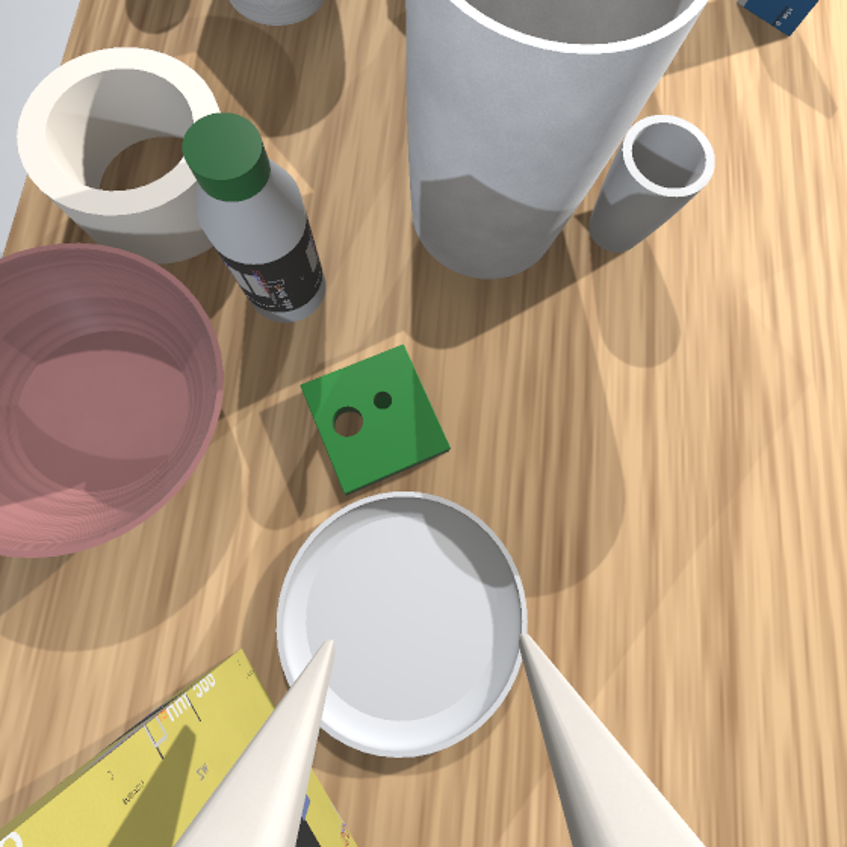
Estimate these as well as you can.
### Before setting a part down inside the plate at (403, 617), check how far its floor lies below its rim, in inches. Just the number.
0.3

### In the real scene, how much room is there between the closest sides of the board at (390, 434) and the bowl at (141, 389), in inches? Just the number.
1.6

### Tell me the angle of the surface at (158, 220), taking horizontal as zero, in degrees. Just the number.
90

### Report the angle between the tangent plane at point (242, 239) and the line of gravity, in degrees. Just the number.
25

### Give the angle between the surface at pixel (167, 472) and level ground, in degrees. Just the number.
50

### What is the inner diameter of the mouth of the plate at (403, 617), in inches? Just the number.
4.9

